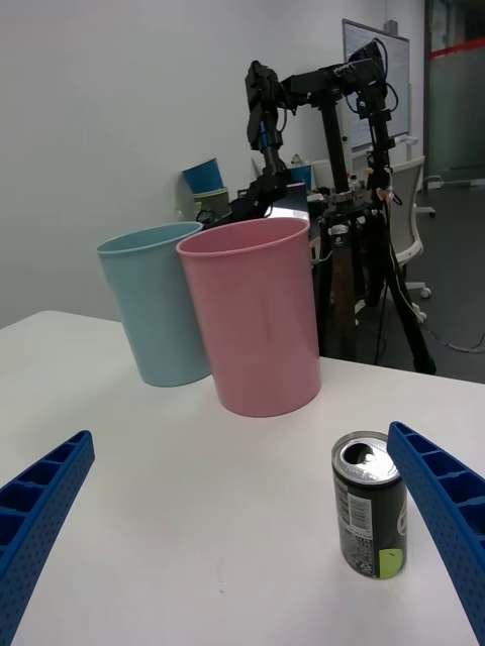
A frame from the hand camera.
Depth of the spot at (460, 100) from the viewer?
5.60 meters.
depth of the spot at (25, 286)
1.54 meters.
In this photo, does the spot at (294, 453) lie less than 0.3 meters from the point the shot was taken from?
No.
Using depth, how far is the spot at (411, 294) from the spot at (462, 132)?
4.45 meters.
